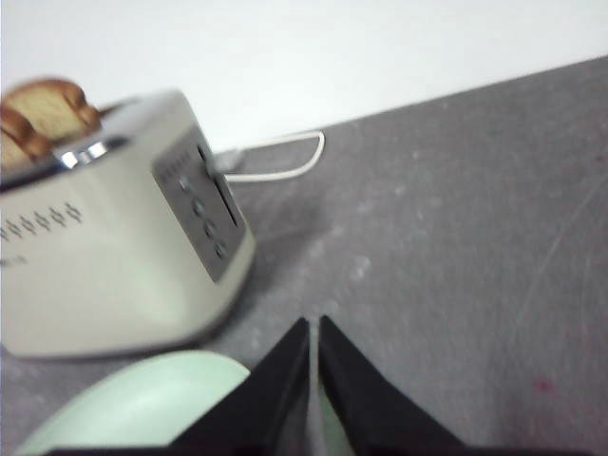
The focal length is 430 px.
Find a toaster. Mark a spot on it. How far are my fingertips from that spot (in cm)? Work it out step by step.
Where the fingertips would meet: at (314, 329), depth ~ 12.3 cm
Toaster: at (129, 244), depth ~ 30.3 cm
Forward = object depth - fingertip depth = 30.3 - 12.3 = 18.0 cm
Right of the fingertips ~ -12.9 cm
Down from the fingertips ~ -1.7 cm
Distance = sqrt(forward**2 + right**2 + down**2) = sqrt(18.0**2 + (-12.9)**2 + (-1.7)**2) = 22.2 cm
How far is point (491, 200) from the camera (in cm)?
40.7
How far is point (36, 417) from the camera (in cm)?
35.5
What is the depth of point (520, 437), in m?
0.222
